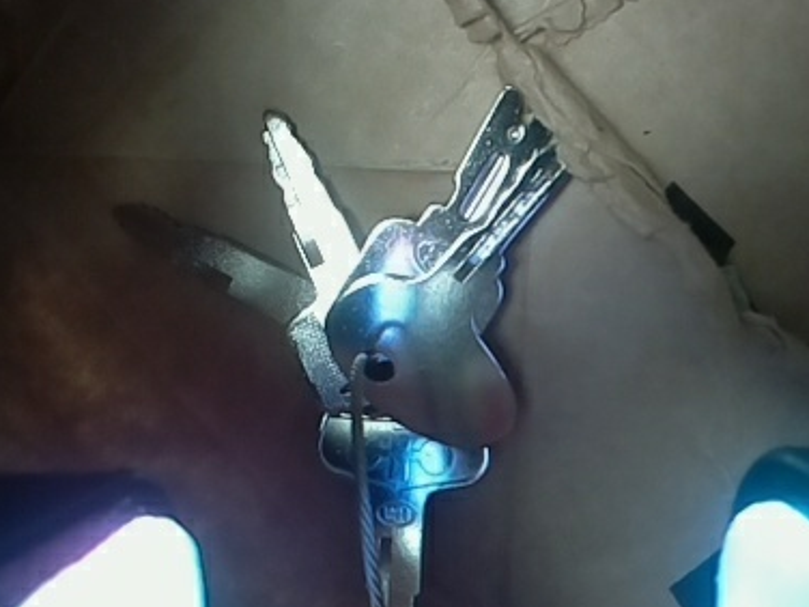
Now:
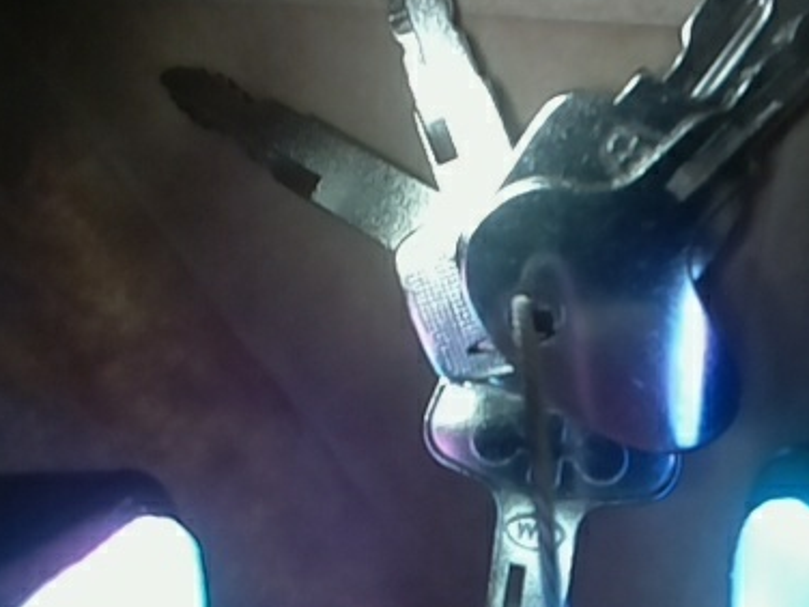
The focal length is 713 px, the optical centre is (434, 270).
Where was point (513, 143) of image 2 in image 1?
[358, 251]
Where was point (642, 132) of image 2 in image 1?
[436, 242]
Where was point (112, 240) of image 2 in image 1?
[79, 330]
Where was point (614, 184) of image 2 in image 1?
[422, 276]
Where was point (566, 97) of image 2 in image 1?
[389, 222]
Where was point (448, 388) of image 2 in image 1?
[330, 420]
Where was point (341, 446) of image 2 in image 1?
[257, 471]
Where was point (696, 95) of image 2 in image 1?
[466, 218]
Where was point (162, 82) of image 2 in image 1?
[113, 215]
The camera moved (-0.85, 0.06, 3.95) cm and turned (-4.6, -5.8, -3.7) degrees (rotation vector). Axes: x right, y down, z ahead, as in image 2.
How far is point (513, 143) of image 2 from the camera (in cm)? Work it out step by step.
In image 1: (358, 251)
Lens distortion: small
With the camera's turn undone = (358, 251) rotated by (4.6, 5.8, 3.7) degrees = (433, 191)
Shift in x = 433 - 513 = -80 px
Pixels from centre = 433 - 434 = -1 px
Depth = (focal length · move right - pixels from centre · move ahead) / shift = (713 · (-0.85) - (-1) · 3.95) / (-80) = (-606.05 - (-3.95)) / (-80) = -602.1 / (-80) = 7.5 cm
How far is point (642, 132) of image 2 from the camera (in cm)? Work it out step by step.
In image 1: (436, 242)
Lens distortion: small
With the camera's turn undone = (436, 242) rotated by (4.6, 5.8, 3.7) degrees = (512, 187)
Shift in x = 512 - 642 = -130 px
Pixels from centre = 512 - 434 = 78 px
Depth = (focal length · move right - pixels from centre · move ahead) / shift = (713 · (-0.85) - 78 · 3.95) / (-130) = (-606.05 - 308.1) / (-130) = -914.15 / (-130) = 7.0 cm
